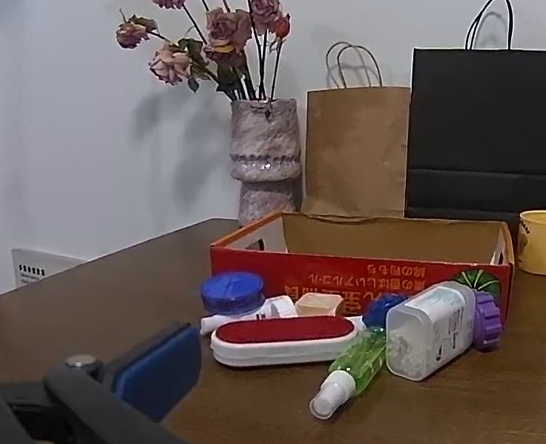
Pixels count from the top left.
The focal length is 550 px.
ok so the surface at 26,243 and the surface at 211,50, which one is further away from the camera in this shot
[a] the surface at 26,243
[b] the surface at 211,50
Answer:
a
Of the surface at 355,208 and the surface at 156,353, which one is farther from the camera?
[a] the surface at 156,353
[b] the surface at 355,208
Answer:
b
Estimate depth: the surface at 165,165.
[a] 1235 mm
[b] 2175 mm
Answer:
a
